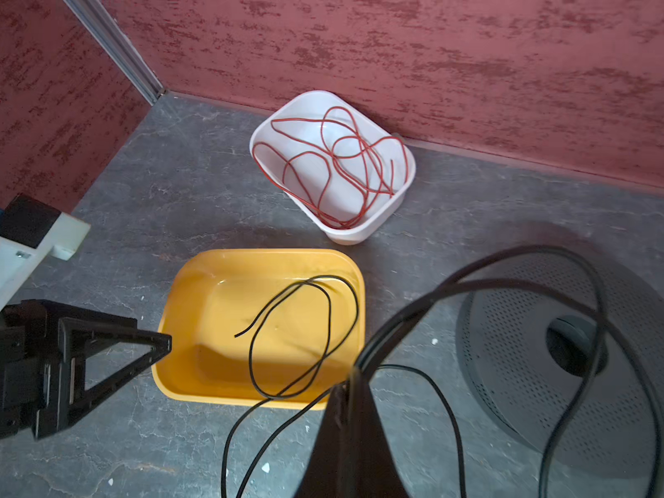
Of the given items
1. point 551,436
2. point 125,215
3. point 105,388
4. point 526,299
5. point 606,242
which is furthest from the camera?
point 125,215

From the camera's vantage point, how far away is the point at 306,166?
478mm

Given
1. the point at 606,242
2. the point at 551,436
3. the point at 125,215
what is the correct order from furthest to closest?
the point at 125,215, the point at 606,242, the point at 551,436

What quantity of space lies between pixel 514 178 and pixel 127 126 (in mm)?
786

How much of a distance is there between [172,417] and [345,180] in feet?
1.271

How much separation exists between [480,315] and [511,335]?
0.033 meters

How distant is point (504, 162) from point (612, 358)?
281 mm

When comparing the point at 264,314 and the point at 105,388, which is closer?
the point at 105,388

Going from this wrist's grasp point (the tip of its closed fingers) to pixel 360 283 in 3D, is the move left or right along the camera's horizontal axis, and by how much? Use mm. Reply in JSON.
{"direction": "right", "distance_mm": 31}

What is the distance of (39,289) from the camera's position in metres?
0.479

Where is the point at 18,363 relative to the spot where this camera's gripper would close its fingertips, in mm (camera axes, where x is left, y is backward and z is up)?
(199, -90, -19)

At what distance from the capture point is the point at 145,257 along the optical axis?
469 mm

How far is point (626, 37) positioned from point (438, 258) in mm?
287

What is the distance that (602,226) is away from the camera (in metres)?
0.364

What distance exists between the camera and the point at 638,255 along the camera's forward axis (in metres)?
0.343

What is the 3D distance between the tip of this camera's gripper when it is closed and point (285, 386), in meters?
0.284

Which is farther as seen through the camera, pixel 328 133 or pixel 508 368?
pixel 328 133

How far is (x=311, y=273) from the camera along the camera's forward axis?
39.5 cm

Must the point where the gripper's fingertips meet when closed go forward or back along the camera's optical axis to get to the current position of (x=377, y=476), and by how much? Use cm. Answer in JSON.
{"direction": "back", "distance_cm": 3.5}

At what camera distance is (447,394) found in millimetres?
326

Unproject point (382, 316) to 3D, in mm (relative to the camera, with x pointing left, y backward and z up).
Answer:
(-68, -370, -83)

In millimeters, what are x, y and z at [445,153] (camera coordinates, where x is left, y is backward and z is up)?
(-187, -447, 146)

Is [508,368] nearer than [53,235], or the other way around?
[53,235]

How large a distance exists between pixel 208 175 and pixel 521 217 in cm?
51.5

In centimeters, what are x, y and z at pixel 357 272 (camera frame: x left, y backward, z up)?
(-3.1, -33.2, -2.5)

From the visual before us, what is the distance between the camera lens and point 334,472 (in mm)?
61

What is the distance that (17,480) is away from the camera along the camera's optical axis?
1.228 feet
